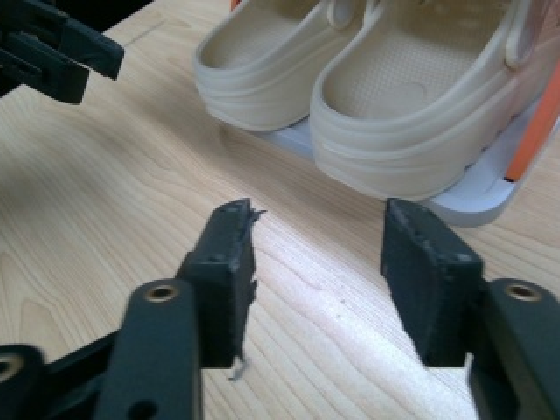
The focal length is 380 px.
how far away is the beige clogs near (391, 97) from the camera in this shot
Answer in centimetres. -> 21.3
What is the direct line distance between the beige clogs near (391, 97) and the surface at (58, 252)? Answer in centimetres. -> 24.4
Roughly how far is the surface at (214, 109) from the surface at (301, 95) in the actual scene? Answer in centimetres. -> 6.1
depth of the surface at (25, 247)
Answer in centimetres. -> 28.3
Can you tell how far the surface at (214, 109) is from the camera? Answer in centimetres. -> 26.2
quick q: the surface at (58, 252) farther from cam than the surface at (489, 403)? -> yes
The surface at (84, 116) or the surface at (301, 95), which one's closer? -> surface at (301, 95)
Estimate, in the real 3D scene, the distance from the surface at (84, 116) to the surface at (212, 403). Answer in centimetres. -> 31.4
